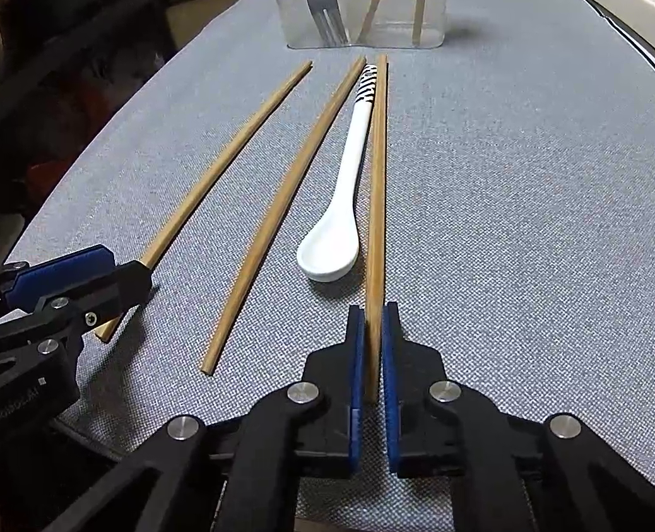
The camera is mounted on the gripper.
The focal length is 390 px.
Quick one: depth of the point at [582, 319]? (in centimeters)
The camera is 11.6 centimeters from the point at [582, 319].

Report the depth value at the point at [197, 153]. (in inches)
About 8.7 inches from the camera.

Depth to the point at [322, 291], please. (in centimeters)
14.6 centimeters from the camera.

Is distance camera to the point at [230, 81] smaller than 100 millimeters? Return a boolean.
False

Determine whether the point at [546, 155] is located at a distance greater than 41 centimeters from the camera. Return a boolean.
False

